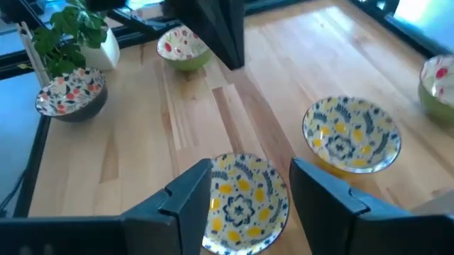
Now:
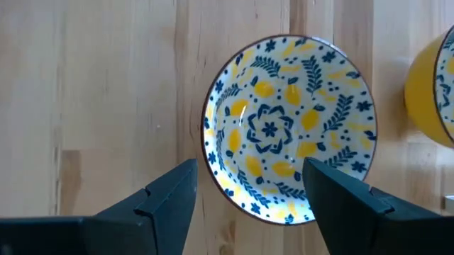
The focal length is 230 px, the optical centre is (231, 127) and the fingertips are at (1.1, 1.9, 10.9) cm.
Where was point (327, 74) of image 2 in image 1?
[250, 166]
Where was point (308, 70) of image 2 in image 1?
[241, 168]
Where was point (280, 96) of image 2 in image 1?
[237, 189]
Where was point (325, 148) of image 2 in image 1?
[273, 207]
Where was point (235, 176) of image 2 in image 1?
[219, 243]
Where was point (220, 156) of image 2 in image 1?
[208, 234]
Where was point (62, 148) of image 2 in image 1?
out of view
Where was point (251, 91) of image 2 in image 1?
[218, 192]
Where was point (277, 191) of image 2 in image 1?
[249, 244]
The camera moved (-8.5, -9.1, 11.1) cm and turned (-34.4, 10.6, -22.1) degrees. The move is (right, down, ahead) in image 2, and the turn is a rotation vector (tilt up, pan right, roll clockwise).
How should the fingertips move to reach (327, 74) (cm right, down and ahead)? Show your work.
Match in image 1: (250, 166)
Lens distortion: small
With the camera's turn undone = (250, 166) rotated by (34.4, -10.6, 22.1) degrees = (218, 20)
Disparity in x = 218 - 327 = -109 px
Pixels from centre = 218 - 231 = -13 px
Depth = (focal length * move right - pixels from centre * move ahead) / disparity = (230 * (-8.5) - (-13) * 11.1) / (-109) = (-1955 - (-144.3)) / (-109) = -1810.7 / (-109) = 16.6 cm
Right of the camera = (x - centre x) * depth / focal length = (327 - 231) * 16.6 / 230 = 6.9 cm
Down from the camera = (y - centre y) * depth / focal length = (74 - 127) * 16.6 / 230 = -3.8 cm
Offset = (right, down, depth) - fingertips = (6.9, -3.8, 16.6) - (1.1, 1.9, 10.9) = (5.8, -5.7, 5.7) cm
Between the fingers? no
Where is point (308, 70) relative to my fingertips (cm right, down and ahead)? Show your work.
Match in image 1: (241, 168)
Lens distortion: small
With the camera's turn undone = (241, 168) rotated by (34.4, -10.6, 22.1) degrees = (208, 18)
Disparity in x = 208 - 308 = -100 px
Pixels from centre = 208 - 231 = -23 px
Depth = (focal length * move right - pixels from centre * move ahead) / disparity = (230 * (-8.5) - (-23) * 11.1) / (-100) = (-1955 - (-255.3)) / (-100) = -1699.7 / (-100) = 17.0 cm
Right of the camera = (x - centre x) * depth / focal length = (308 - 231) * 17.0 / 230 = 5.7 cm
Down from the camera = (y - centre y) * depth / focal length = (70 - 127) * 17.0 / 230 = -4.2 cm
Offset = (right, down, depth) - fingertips = (5.7, -4.2, 17.0) - (1.1, 1.9, 10.9) = (4.6, -6.1, 6.1) cm
Between the fingers? no
